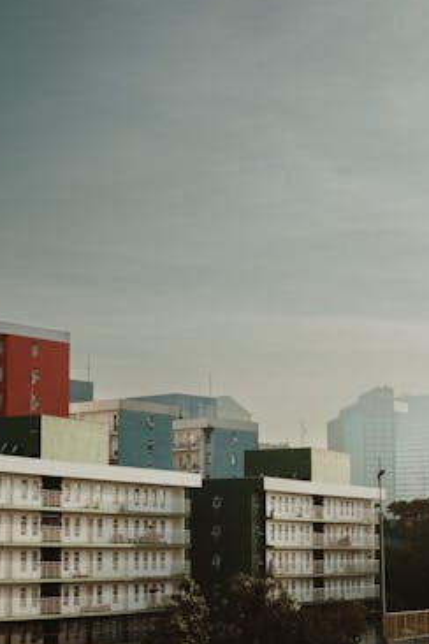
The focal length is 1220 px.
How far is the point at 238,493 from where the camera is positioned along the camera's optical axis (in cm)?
7145

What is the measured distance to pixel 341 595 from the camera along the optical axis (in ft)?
258

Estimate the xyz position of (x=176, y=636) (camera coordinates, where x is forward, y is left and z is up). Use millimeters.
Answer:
(52404, 1649, -13734)

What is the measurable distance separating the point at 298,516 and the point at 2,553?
2389 cm

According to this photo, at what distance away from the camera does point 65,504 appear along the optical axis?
62.1 meters

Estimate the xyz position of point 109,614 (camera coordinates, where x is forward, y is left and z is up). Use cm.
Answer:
(6363, 555, -1556)

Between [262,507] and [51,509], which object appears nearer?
[51,509]

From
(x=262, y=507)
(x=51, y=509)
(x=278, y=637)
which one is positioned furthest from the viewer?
(x=262, y=507)

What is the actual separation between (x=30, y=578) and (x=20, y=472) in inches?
207

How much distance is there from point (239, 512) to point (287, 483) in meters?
4.81

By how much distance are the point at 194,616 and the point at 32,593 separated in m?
9.86

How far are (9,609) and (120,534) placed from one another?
9317 mm

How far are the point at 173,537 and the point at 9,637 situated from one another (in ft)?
44.8

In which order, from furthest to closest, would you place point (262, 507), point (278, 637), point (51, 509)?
point (262, 507), point (51, 509), point (278, 637)

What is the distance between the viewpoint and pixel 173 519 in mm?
69033

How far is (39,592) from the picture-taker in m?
60.2

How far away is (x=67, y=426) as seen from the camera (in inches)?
2576

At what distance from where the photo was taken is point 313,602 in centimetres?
7407

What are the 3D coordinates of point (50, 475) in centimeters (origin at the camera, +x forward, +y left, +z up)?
(6134, 837, -785)

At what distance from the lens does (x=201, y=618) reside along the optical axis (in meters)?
54.3

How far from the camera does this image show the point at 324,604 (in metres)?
70.7

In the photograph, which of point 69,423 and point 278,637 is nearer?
point 278,637

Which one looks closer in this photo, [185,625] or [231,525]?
[185,625]
